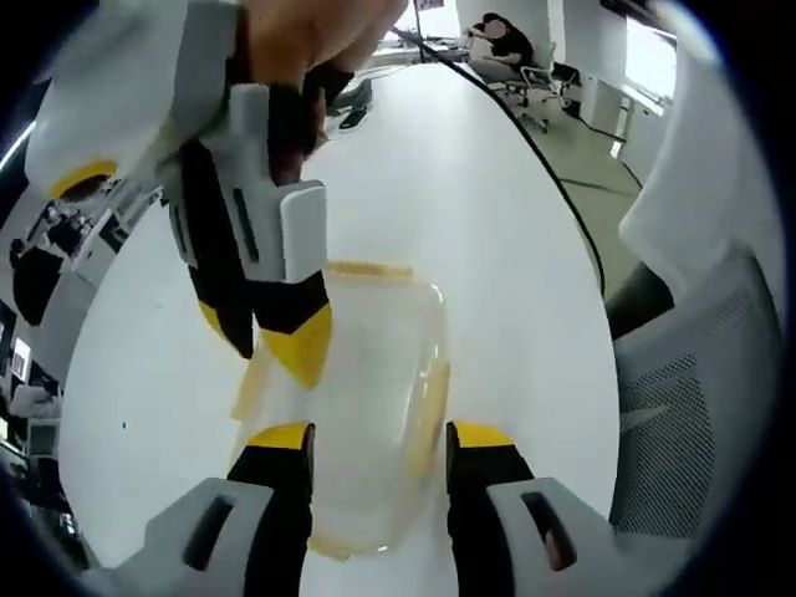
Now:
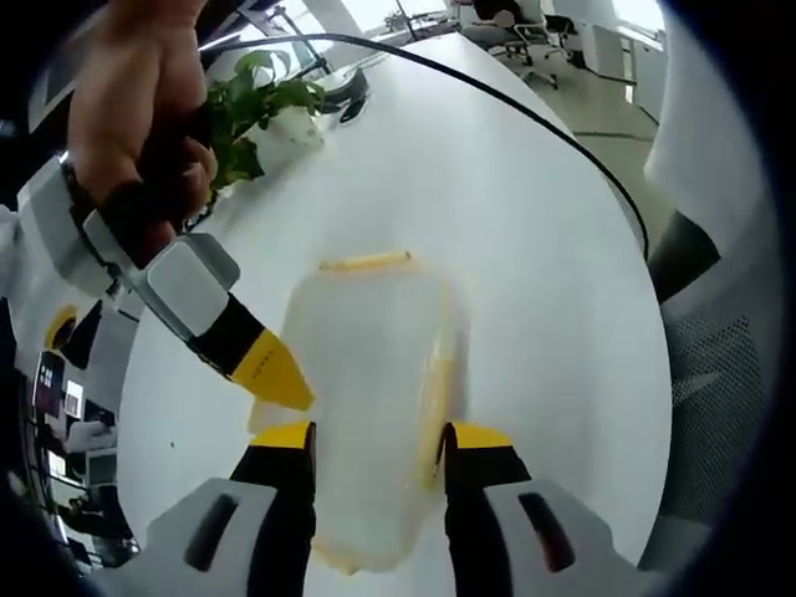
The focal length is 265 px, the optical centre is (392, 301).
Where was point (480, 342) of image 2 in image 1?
[466, 353]
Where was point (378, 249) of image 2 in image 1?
[372, 258]
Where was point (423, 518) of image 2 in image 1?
[410, 513]
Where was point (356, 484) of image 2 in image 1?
[341, 482]
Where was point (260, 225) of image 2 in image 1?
hidden
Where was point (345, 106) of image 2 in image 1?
[345, 112]
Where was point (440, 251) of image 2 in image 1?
[433, 269]
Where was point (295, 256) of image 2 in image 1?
hidden
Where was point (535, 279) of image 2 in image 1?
[516, 303]
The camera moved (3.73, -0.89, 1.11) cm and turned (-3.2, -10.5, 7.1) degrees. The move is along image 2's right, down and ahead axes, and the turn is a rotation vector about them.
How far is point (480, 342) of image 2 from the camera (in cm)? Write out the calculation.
In image 1: (466, 353)
Lens distortion: small
Without the rotation = (466, 353) rotated by (3.2, 10.5, -7.1) degrees = (526, 328)
Disparity in x = 526 - 480 = 46 px
Pixels from centre = 526 - 392 = 134 px
Depth = (focal length * move right - pixels from centre * move ahead) / disparity = (265 * 3.73 - 134 * 1.11) / 46 = (988.45 - 148.74) / 46 = 839.71 / 46 = 18.3 cm
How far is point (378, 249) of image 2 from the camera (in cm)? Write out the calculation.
In image 1: (372, 258)
Lens distortion: small
Without the rotation = (372, 258) rotated by (3.2, 10.5, -7.1) degrees = (414, 242)
Disparity in x = 414 - 378 = 36 px
Pixels from centre = 414 - 392 = 22 px
Depth = (focal length * move right - pixels from centre * move ahead) / disparity = (265 * 3.73 - 22 * 1.11) / 36 = (988.45 - 24.42) / 36 = 964.03 / 36 = 26.8 cm
